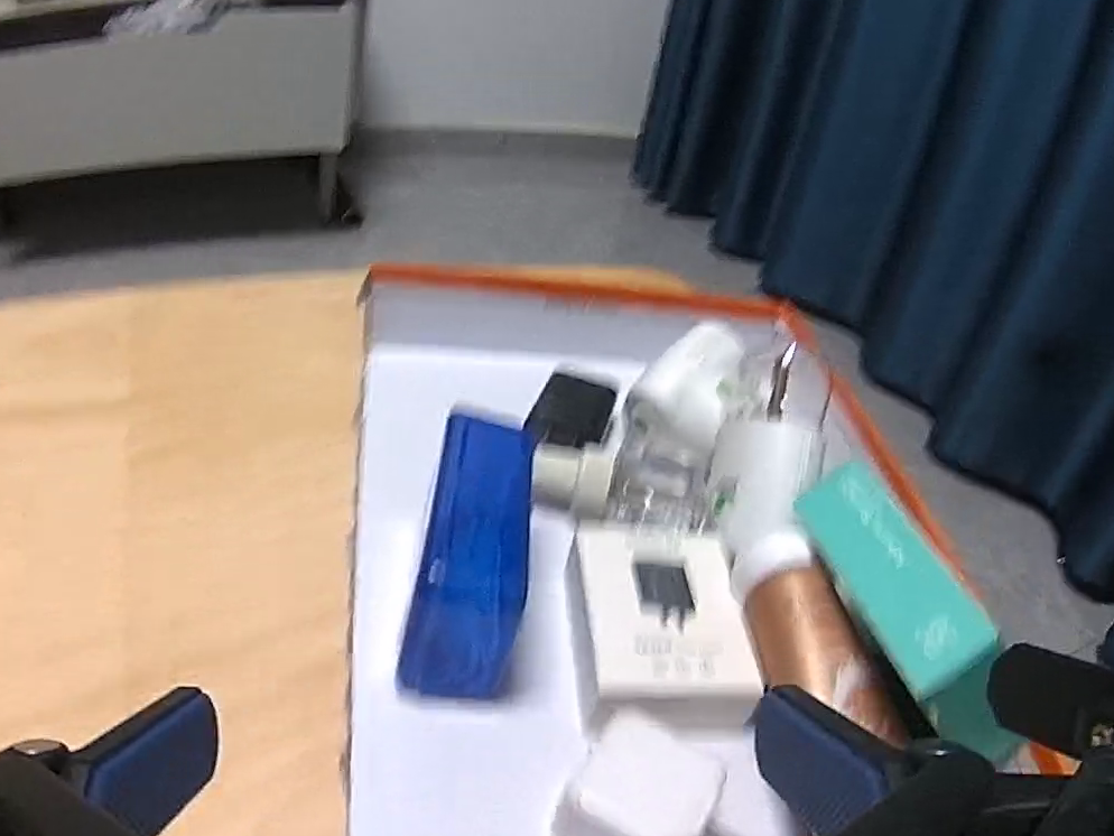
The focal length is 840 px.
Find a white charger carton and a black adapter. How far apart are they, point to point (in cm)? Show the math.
White charger carton: at (661, 623), depth ≈ 28.6 cm
Black adapter: at (576, 410), depth ≈ 36.9 cm
Gap in the image plane ≈ 8.6 cm
Depth gap = 36.9 - 28.6 = 8.3 cm
Straight-line distance = √(gap in the image plane² + depth gap²) = √(8.6² + 8.3²) = 12.0 cm
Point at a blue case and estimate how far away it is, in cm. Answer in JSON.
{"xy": [471, 568], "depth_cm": 25.2}
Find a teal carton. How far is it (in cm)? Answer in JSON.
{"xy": [896, 590], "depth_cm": 24.2}
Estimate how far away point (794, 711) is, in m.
0.12
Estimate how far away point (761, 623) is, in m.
0.28
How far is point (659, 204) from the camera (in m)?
1.62
